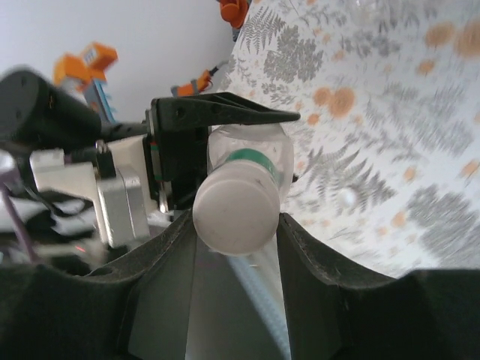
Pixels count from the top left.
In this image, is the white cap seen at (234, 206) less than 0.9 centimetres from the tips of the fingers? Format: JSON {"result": false}
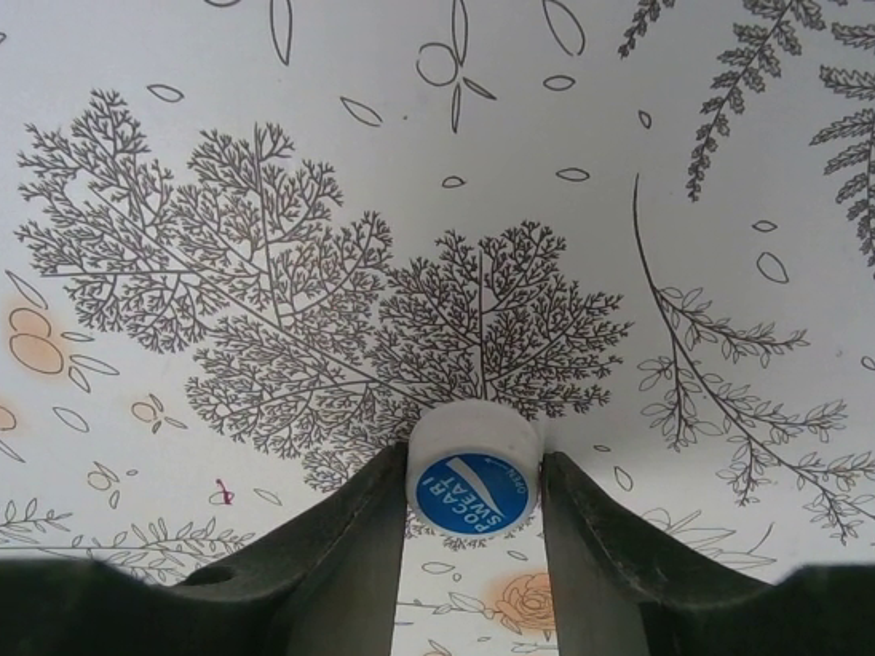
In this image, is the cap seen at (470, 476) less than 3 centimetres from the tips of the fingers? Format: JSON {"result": true}
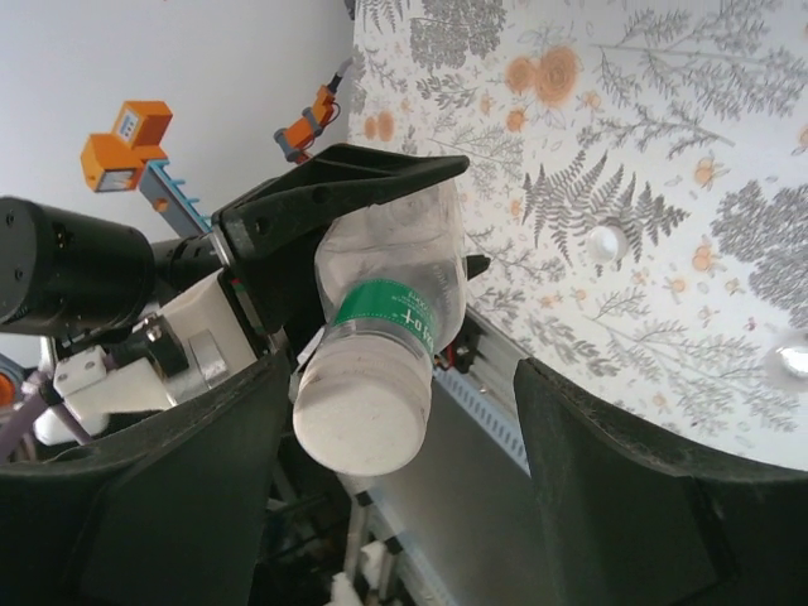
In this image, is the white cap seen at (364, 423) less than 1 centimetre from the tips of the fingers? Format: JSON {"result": false}
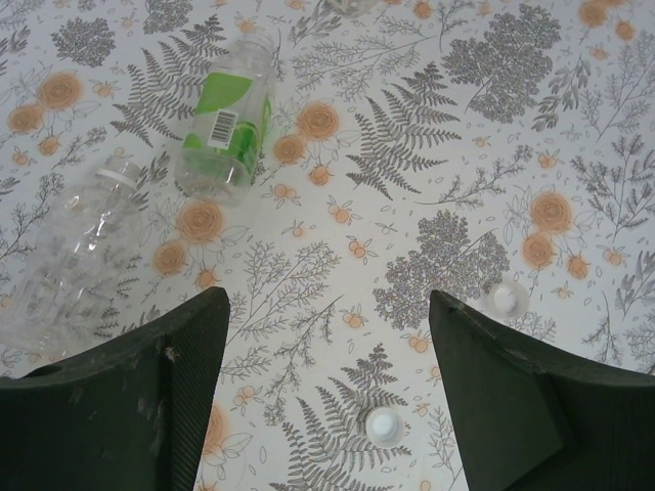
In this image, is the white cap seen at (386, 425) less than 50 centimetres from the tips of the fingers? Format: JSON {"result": true}
